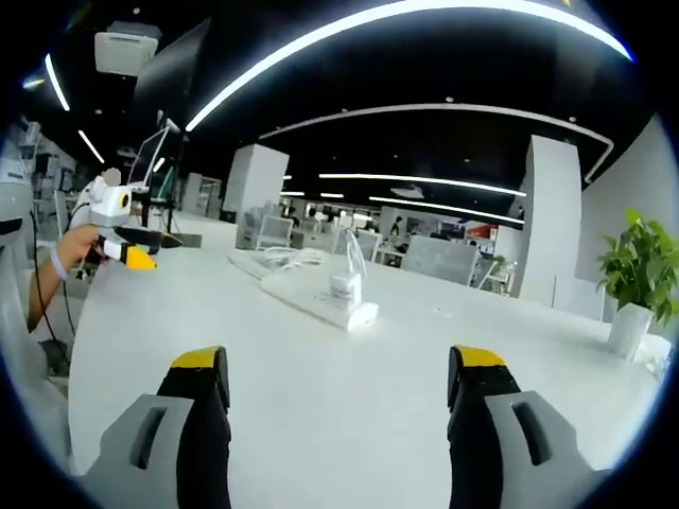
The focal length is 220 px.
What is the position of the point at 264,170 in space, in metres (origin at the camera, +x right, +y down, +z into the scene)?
(-1.576, -1.793, 4.412)

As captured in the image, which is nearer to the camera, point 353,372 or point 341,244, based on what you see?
point 353,372

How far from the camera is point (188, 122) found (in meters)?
3.312

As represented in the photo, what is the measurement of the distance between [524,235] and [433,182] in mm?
2534

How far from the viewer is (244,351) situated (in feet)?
0.658

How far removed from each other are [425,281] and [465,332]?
57.5cm

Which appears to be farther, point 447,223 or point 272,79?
point 447,223

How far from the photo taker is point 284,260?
2.109ft

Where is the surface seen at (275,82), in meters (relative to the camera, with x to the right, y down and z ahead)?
(-0.891, -2.434, 2.411)

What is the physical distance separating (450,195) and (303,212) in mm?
3282

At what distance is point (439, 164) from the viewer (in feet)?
12.174

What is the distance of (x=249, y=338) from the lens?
0.229 m

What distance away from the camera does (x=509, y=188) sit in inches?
129.28

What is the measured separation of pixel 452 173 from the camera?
3.822 m

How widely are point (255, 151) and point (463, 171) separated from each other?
4234mm

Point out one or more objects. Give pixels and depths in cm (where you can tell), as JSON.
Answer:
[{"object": "power strip", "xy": [318, 304], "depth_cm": 33.1}, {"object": "monitor", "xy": [159, 186]}, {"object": "charger", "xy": [344, 287], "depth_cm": 30.3}]

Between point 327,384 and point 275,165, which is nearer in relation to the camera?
point 327,384

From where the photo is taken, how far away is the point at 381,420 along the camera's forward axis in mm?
140
